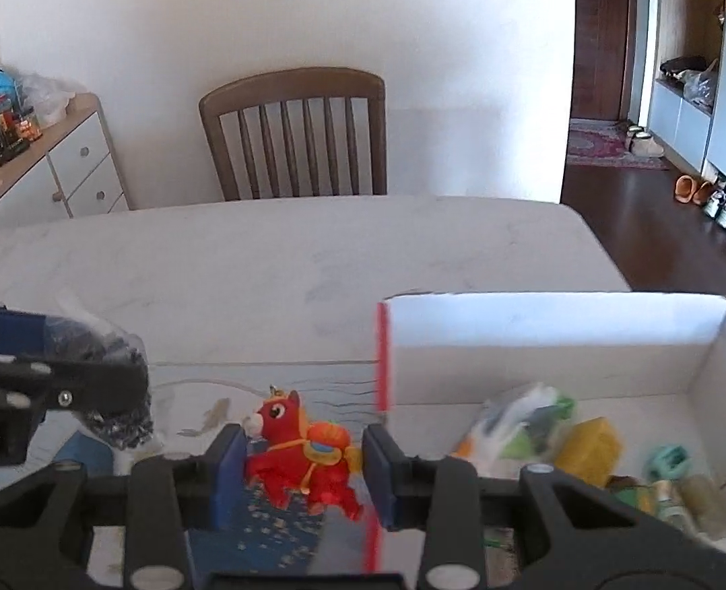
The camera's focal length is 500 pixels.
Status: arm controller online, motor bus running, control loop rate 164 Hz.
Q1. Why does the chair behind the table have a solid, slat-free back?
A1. It doesn't; its back has vertical slats.

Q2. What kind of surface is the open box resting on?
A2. A white marble-look table

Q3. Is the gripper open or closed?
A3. The gripper is closed around a small toy.

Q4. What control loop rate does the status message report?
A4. 164 Hz

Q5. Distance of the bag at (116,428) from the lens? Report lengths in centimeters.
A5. 15

